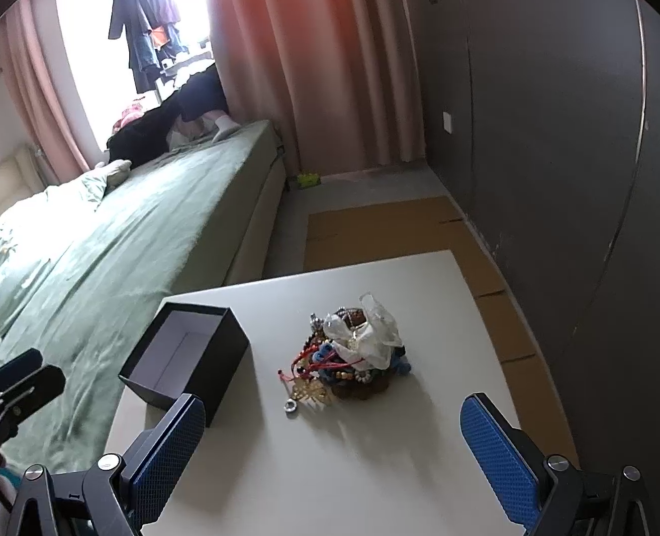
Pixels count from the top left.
Input: Which is farther from the spot the photo was taken from, the spot at pixel (x=442, y=393) or the box near (x=186, y=360)?
[A] the spot at pixel (x=442, y=393)
[B] the box near (x=186, y=360)
Output: [B]
Input: What is the direct line distance between the spot at pixel (x=453, y=165) and the box near (x=186, y=360)?
[A] 8694 mm
[B] 2434 mm
[C] 4600 mm
[D] 1288 mm
Output: [D]
Input: Say the depth of the spot at pixel (x=571, y=386).
[A] 195 mm
[B] 316 mm
[C] 835 mm
[D] 514 mm
Output: [D]
Input: Depth comparison between the spot at pixel (x=453, y=165) and the spot at pixel (x=533, y=360): which is farther?
[A] the spot at pixel (x=533, y=360)
[B] the spot at pixel (x=453, y=165)
Output: [B]
Input: how much deeper in the frame is the spot at pixel (x=520, y=229) than the spot at pixel (x=272, y=373)
[A] 296 mm
[B] 455 mm
Output: [B]
